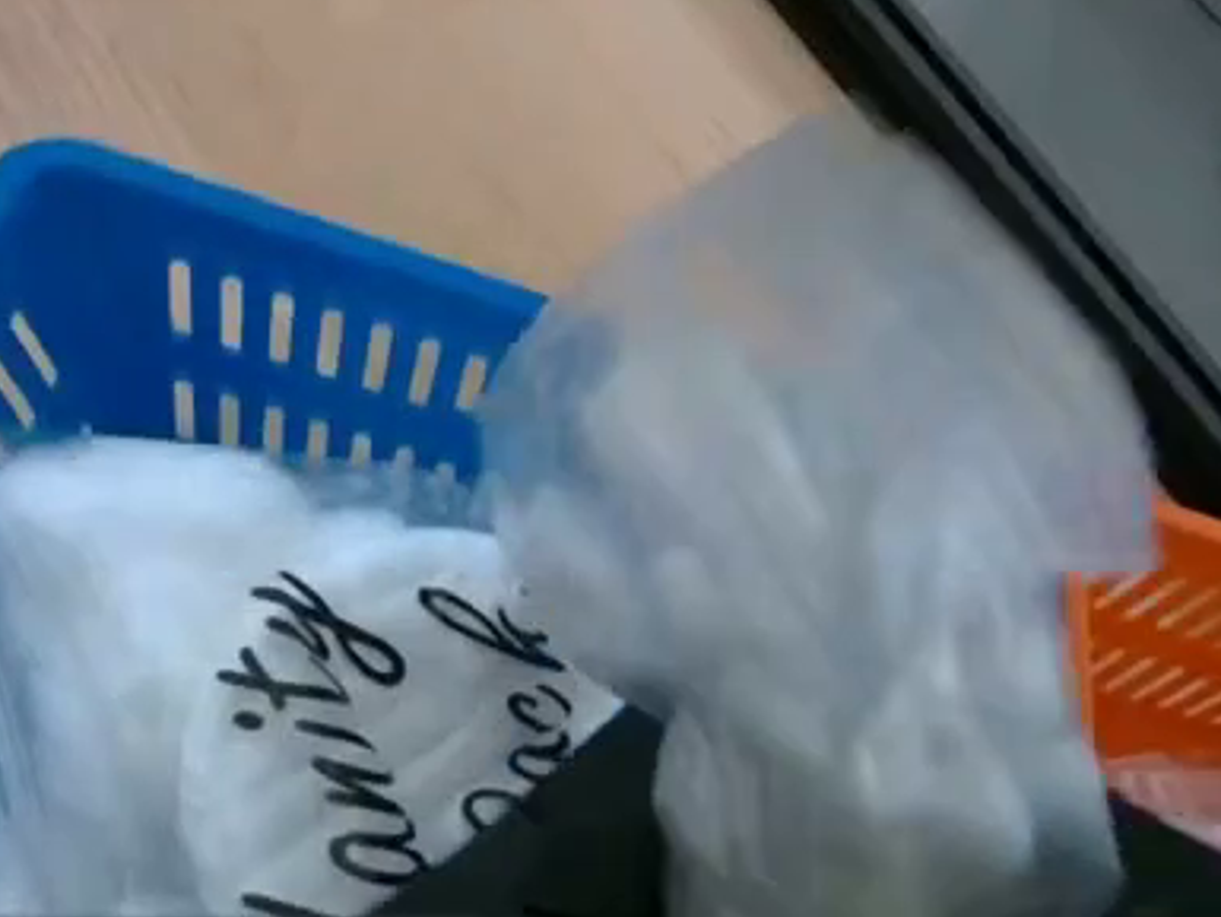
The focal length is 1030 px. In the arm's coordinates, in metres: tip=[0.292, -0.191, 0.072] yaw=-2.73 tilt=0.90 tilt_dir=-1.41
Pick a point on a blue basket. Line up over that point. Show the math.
Blue basket: at (137, 306)
Spot straight below the gripper: (779, 711)
Offset right in the image: about -0.081 m
Offset up in the image: about 0.058 m
Image right, in the arm's axes = (cos(yaw), sin(yaw)) = (cos(-2.73), sin(-2.73)) = (-0.916, -0.400)
Image up, in the arm's axes = (-sin(yaw), cos(yaw)) = (0.400, -0.916)
Move = offset right * image right + offset up * image up = -0.081 * (-0.916, -0.400) + 0.058 * (0.400, -0.916) = (0.097, -0.021) m
New position = tip + move = (0.292, -0.191) + (0.097, -0.021) = (0.389, -0.212) m
Length of the move = sqrt(0.097^2 + (-0.021)^2) = 0.099 m
Lined up to begin with (within 0.02 m)? 0.099 >= 0.02, so no
